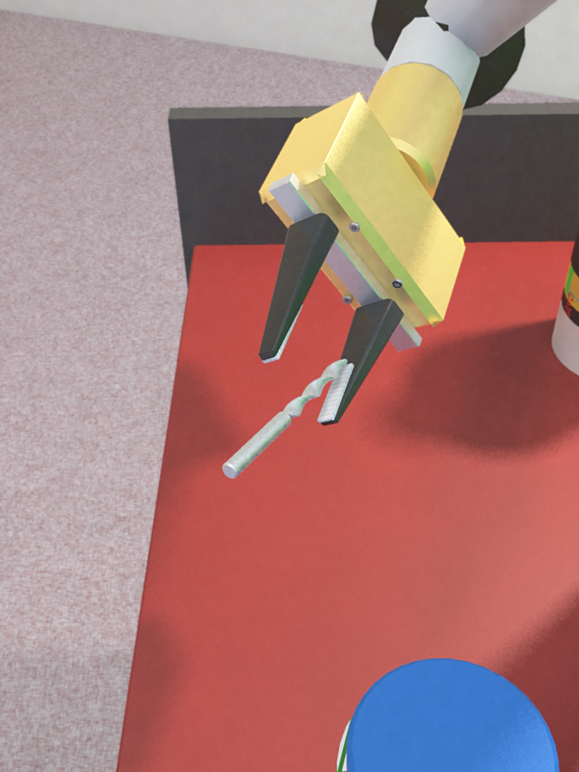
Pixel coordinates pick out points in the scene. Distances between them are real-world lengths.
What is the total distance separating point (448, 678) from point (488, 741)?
2.9 cm

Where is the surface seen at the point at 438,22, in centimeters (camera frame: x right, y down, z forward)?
(7.9, -19.3, 47.8)

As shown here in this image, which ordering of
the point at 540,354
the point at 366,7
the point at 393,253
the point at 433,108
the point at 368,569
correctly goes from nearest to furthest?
the point at 393,253
the point at 433,108
the point at 368,569
the point at 540,354
the point at 366,7

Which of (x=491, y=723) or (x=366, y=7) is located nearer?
(x=491, y=723)

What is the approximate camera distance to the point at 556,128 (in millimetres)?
729

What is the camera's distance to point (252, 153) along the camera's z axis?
2.448 ft

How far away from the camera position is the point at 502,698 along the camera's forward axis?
0.361 meters

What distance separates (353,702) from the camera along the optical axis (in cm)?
48.7

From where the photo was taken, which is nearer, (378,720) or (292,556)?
(378,720)

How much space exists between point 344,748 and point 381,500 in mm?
239

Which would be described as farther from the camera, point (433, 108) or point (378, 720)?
point (433, 108)

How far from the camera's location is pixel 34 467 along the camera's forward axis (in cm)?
187.9

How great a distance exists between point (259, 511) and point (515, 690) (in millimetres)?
251

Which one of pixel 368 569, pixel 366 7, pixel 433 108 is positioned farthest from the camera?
pixel 366 7

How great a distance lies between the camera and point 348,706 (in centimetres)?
48.5

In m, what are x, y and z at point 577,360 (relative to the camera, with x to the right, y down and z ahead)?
(0.213, -0.019, 0.668)

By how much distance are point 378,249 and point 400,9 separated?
7.54 inches

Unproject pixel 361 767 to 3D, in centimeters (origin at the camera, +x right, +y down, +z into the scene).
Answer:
(2.7, 14.4, 34.2)

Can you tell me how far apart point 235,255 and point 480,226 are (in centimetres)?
21.7

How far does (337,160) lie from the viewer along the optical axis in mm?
372

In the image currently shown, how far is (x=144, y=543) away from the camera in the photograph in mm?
1730

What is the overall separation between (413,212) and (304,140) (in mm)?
59

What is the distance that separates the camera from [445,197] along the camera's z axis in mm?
774
